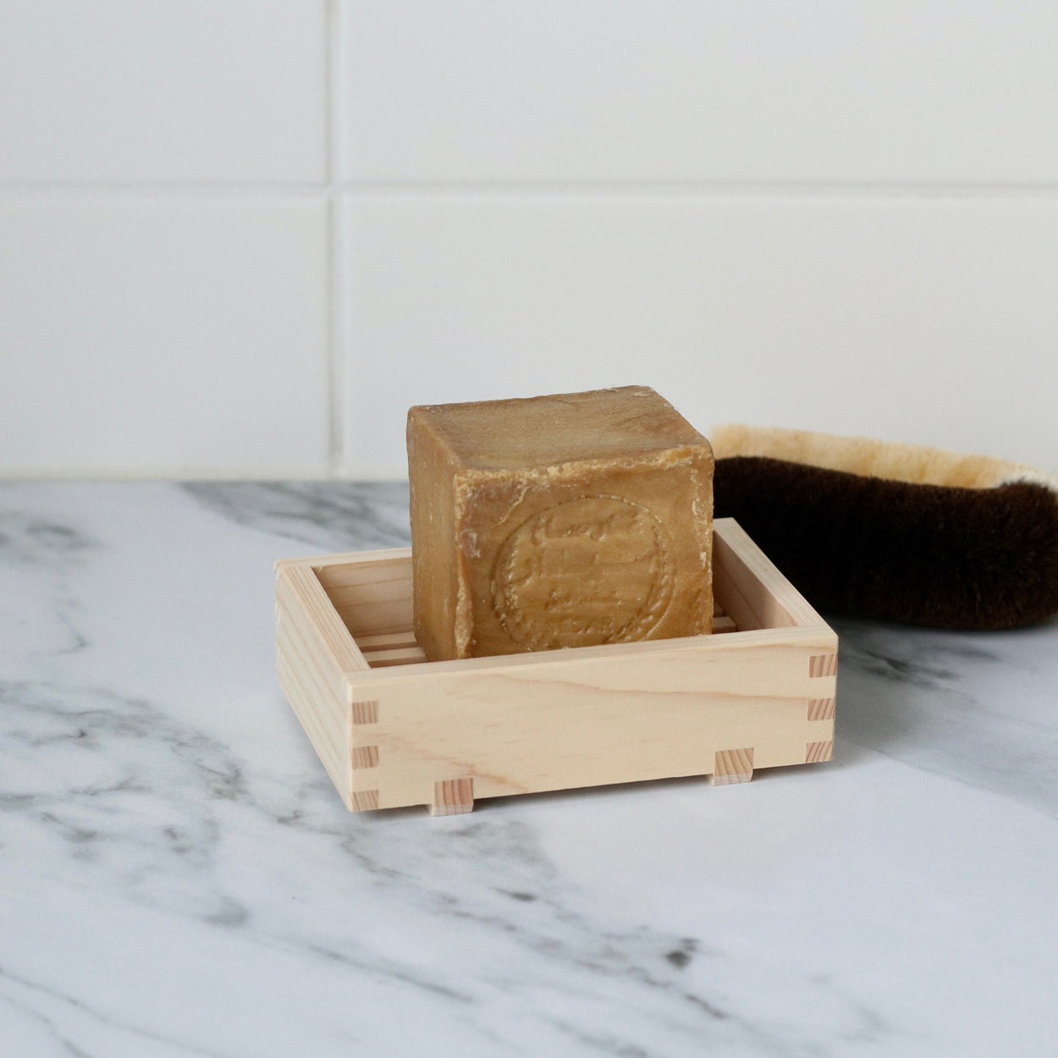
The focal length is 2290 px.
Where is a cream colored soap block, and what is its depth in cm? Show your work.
Position in the image: (558, 524)
Edge pixels: (411, 537), (710, 509)
Size in pixels = √((710 − 411)² + (537 − 509)²) = 300 px
Actual size ≈ 7.9 cm
Distance = focal length × actual size ÷ size in pixels = 2290 × 7.9 ÷ 300 = 60.3 cm
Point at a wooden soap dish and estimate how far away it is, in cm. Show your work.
Position in the image: (547, 692)
Edge pixels: (280, 684), (830, 692)
Size in pixels = √((830 − 280)² + (692 − 684)²) = 550 px
Actual size ≈ 14.5 cm
Distance = focal length × actual size ÷ size in pixels = 2290 × 14.5 ÷ 550 = 60.4 cm
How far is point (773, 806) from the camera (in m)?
0.613
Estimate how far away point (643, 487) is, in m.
0.600
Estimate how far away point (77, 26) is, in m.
0.774
